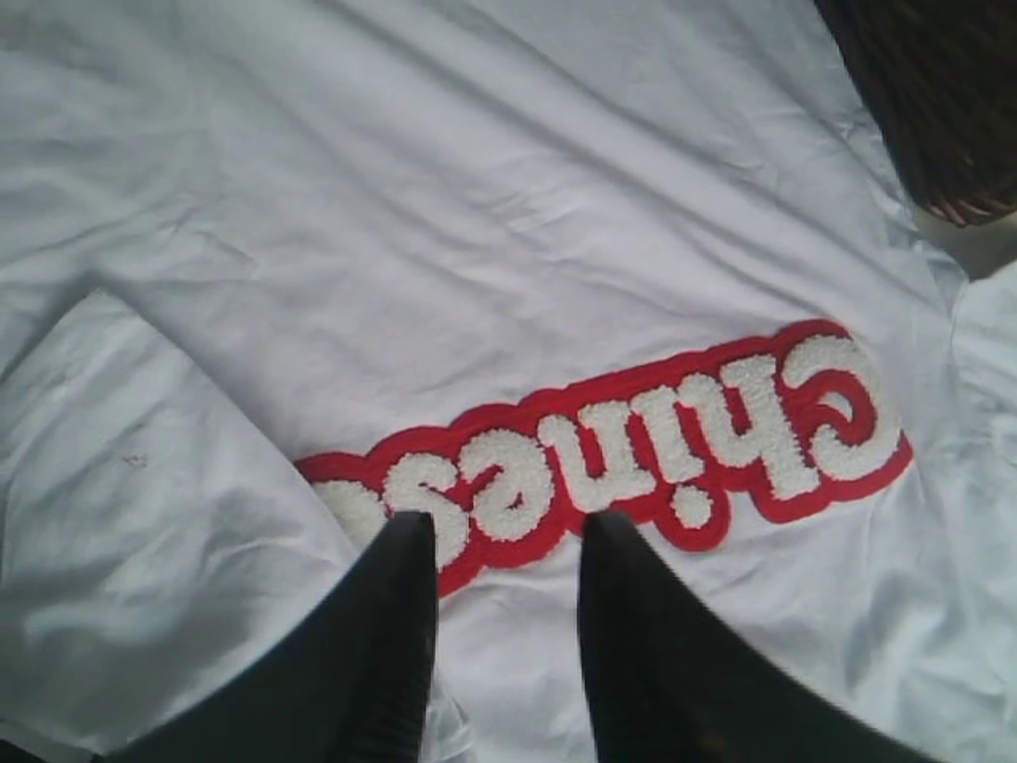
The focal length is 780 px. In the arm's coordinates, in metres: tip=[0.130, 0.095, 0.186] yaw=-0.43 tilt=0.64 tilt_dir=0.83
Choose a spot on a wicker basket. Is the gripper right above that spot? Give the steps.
Wicker basket: at (930, 64)
Going straight down, the gripper lands at: (386, 555)
Offset right in the image ≈ 0.274 m
Offset up in the image ≈ 0.257 m
Image right, in the arm's axes = (cos(yaw), sin(yaw)) = (cos(-0.43), sin(-0.43)) = (0.909, -0.417)
Image up, in the arm's axes = (-sin(yaw), cos(yaw)) = (0.417, 0.909)
Move = offset right × image right + offset up × image up = 0.274 × (0.909, -0.417) + 0.257 × (0.417, 0.909) = (0.356, 0.119) m
Goal = tip + move = (0.130, 0.095) + (0.356, 0.119) = (0.486, 0.214) m
Length of the move = √(0.356² + 0.119²) = 0.375 m
Lined up (within 0.02 m)? 0.375 ≥ 0.02, so no
